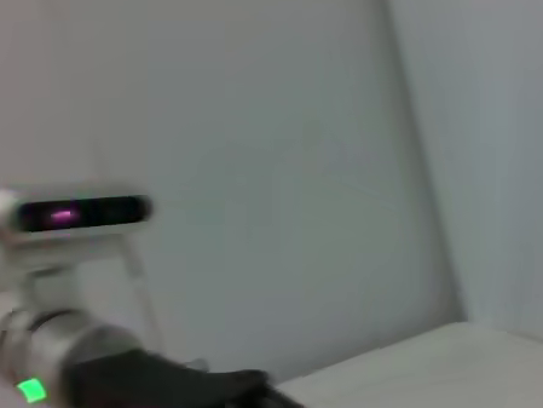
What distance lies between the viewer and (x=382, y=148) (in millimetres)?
847

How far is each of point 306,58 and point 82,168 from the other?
0.267 metres

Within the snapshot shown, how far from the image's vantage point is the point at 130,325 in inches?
30.41

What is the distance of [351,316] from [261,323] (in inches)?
4.30

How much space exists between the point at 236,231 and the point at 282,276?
7.4 cm

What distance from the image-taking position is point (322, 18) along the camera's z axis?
81.6 cm

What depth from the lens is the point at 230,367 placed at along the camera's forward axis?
80.9 cm

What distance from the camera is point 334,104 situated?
826 millimetres

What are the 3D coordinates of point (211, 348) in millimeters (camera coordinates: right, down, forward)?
(-66, 158, 801)

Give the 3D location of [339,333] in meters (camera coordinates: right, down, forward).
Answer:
(0.079, 0.151, 0.846)

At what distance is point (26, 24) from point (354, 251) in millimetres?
417

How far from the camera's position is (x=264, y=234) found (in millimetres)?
811

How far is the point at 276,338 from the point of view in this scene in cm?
82.3

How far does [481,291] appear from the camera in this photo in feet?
2.731

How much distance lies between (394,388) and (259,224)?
0.229 m

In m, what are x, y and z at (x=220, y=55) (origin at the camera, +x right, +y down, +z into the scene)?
(-0.053, -0.156, 0.784)

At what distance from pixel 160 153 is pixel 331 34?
0.762ft

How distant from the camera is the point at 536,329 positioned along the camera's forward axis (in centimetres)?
75.6
